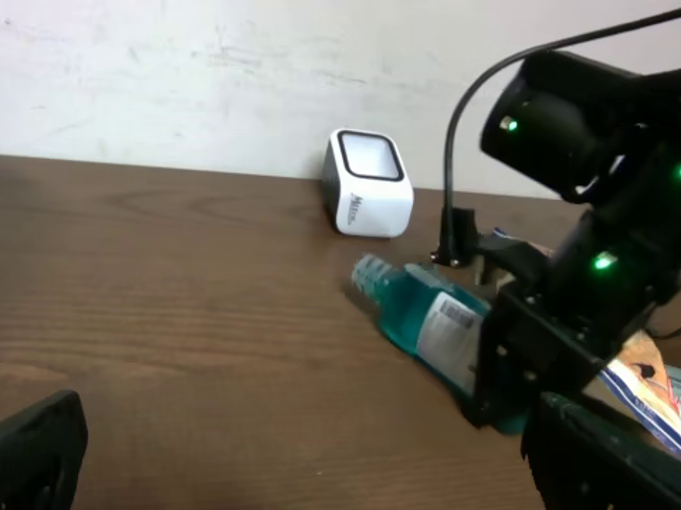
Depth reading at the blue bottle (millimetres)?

362 millimeters

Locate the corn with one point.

not found

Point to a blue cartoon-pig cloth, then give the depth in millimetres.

no blue cartoon-pig cloth in this image

